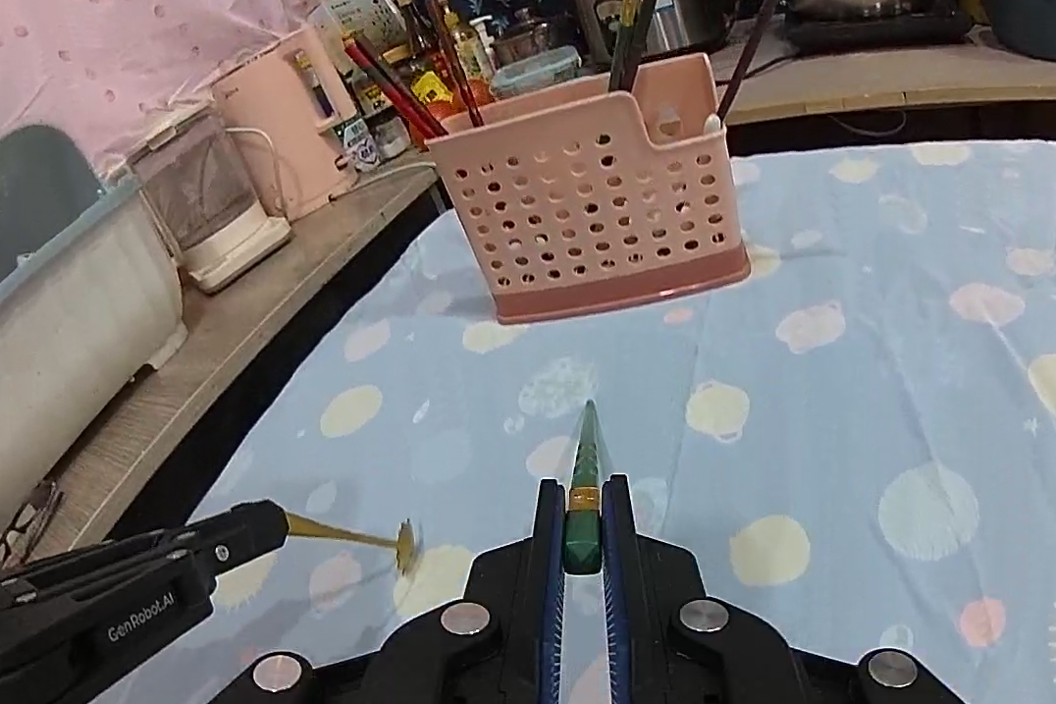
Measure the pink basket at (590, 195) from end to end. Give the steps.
True size ≈ 18.0 cm
Opposite edges: (461, 222), (730, 166)
Size in the image = √((730 − 461)² + (222 − 166)²) = 275 px
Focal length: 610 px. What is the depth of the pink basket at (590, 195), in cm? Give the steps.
Depth = focal length × true size ÷ size in the image = 610 × 18.0 ÷ 275 = 39.9 cm
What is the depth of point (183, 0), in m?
0.699
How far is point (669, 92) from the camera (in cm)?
38.4
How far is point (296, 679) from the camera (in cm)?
6.1
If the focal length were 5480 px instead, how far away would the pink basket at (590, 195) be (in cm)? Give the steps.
Depth = focal length × true size ÷ size in the image = 5480 × 18.0 ÷ 275 = 358.7 cm
